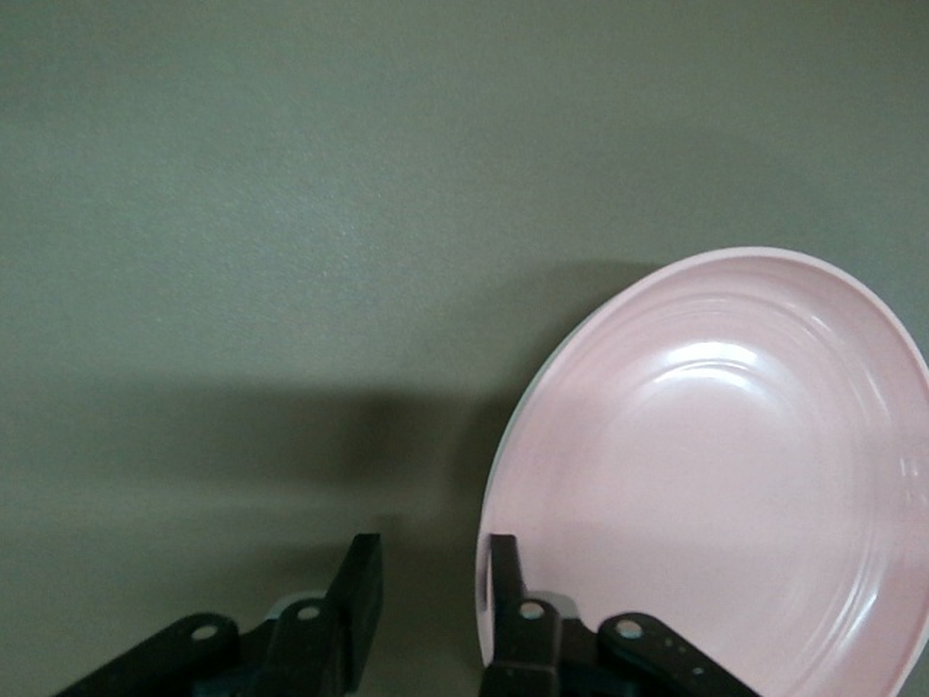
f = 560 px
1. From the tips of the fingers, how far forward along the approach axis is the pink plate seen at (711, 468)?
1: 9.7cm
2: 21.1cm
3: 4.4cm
3
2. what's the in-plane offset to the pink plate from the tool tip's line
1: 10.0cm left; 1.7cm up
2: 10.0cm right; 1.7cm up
2
